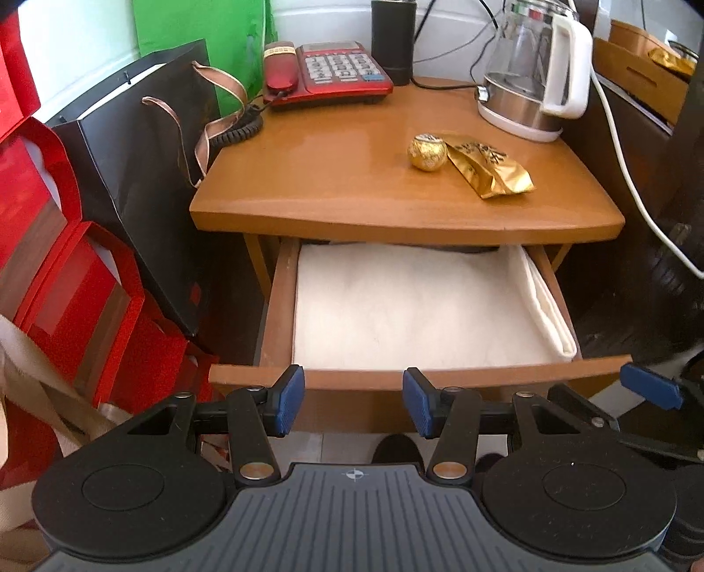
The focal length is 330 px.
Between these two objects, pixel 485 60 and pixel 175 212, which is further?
pixel 485 60

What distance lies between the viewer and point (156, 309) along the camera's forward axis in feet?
1.042

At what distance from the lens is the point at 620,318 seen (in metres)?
0.402

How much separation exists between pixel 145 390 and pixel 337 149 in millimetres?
341

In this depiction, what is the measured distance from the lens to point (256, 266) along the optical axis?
391 mm

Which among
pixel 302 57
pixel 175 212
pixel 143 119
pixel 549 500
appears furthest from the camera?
pixel 302 57

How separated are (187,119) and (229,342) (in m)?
0.353

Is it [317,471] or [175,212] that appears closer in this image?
[317,471]

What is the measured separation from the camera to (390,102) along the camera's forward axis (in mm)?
417

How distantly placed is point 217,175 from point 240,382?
0.715 feet

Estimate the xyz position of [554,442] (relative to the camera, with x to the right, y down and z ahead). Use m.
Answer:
(0.048, 0.035, 0.063)

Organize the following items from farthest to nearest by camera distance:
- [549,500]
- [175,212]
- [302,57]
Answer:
[302,57], [175,212], [549,500]

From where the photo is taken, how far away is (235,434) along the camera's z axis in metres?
0.071

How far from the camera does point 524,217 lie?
27.5 centimetres

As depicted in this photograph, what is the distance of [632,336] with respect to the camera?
17.97 inches

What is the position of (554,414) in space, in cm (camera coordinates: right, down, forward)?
(5.6, 3.3, 7.5)

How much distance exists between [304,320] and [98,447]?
1.003ft

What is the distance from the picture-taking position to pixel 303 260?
38.9cm

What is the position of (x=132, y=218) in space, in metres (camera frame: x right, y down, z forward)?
(-0.194, -0.069, 0.234)

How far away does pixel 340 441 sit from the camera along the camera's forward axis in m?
0.604

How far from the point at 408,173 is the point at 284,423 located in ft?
0.902

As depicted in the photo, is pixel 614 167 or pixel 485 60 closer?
pixel 614 167

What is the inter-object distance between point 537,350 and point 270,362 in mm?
277
